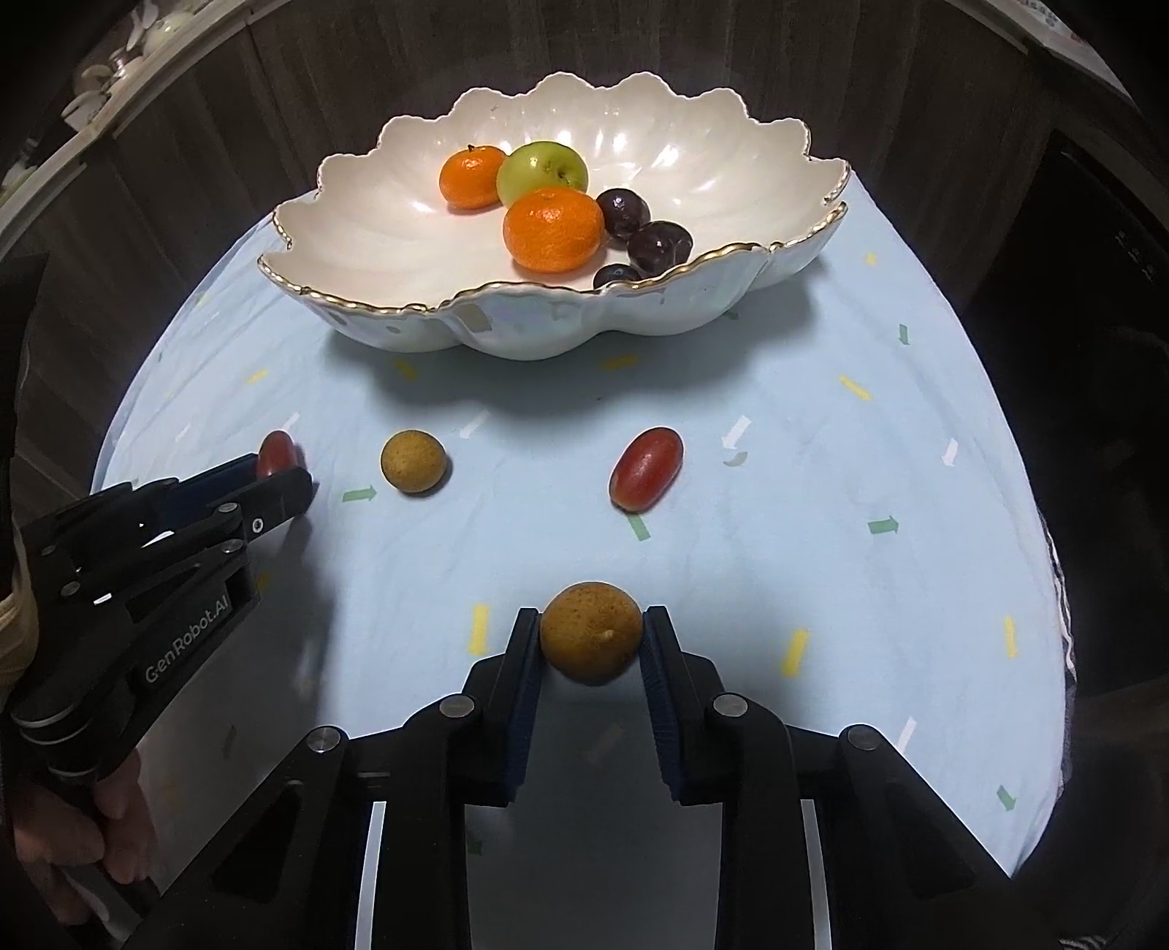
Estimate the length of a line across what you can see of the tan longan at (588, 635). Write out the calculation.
Actual span ≈ 2.7 cm
Endpoints: (574, 681), (606, 583)
Apparent span = √((606 - 574)² + (681 - 583)²) = 103 px
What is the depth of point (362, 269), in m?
0.192
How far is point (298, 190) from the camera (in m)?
0.426
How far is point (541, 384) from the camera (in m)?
0.174
